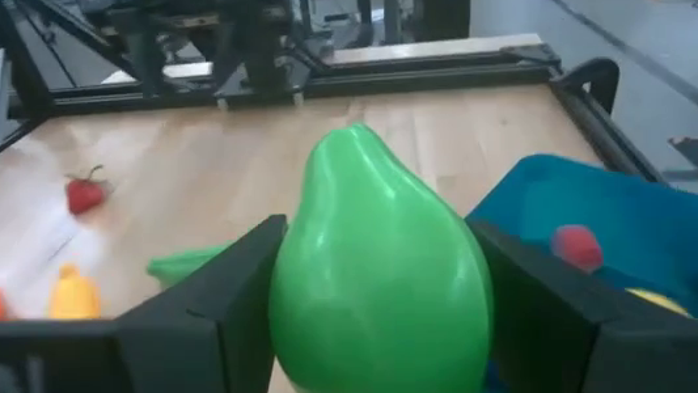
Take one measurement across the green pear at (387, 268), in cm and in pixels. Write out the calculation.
Actual size ≈ 4.0 cm
Edge pixels: (274, 268), (487, 268)
Size in the image = 487 − 274 = 213 px
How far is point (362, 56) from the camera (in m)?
0.66
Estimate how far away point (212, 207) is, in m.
0.41
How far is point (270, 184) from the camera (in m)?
0.43
